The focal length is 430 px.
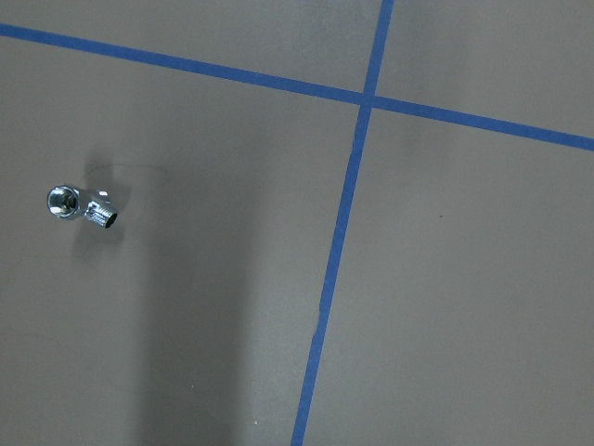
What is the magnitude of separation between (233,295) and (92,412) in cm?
16.5

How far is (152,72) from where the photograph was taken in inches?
14.37

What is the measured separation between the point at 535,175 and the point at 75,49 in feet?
1.340

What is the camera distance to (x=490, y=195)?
14.51 inches

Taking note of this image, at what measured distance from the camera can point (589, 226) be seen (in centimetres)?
36.9

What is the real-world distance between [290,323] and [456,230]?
16.5cm

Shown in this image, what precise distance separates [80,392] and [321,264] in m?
0.243

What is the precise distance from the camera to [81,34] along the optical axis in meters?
0.364

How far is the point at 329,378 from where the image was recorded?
378 millimetres

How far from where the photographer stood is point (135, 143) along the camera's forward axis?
1.209 feet

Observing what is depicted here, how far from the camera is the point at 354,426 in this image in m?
0.380

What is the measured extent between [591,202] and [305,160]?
249 mm

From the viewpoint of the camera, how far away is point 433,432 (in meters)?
0.380

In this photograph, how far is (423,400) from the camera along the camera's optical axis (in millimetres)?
378

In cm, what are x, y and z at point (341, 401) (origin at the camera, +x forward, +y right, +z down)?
(37.9, 3.9, 16.0)

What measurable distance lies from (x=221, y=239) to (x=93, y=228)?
0.367ft

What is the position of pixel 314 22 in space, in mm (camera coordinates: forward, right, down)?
(362, 14, -168)

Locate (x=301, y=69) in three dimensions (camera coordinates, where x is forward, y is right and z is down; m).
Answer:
(0.364, 0.003, -0.129)
